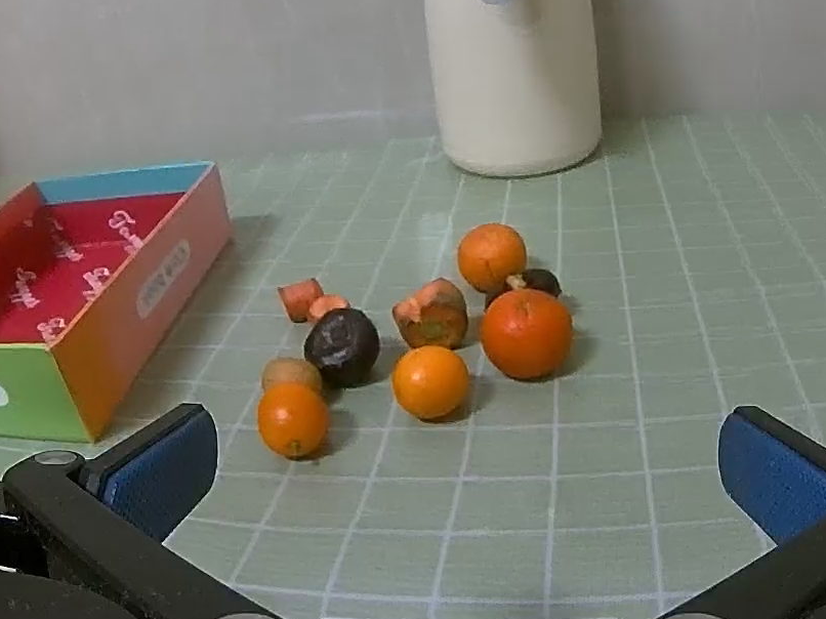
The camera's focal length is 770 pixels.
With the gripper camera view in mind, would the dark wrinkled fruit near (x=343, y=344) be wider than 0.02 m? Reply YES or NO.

YES.

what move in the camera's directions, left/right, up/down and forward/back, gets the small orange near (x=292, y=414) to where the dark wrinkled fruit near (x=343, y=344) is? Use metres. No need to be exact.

right by 0.02; up by 0.02; forward by 0.05

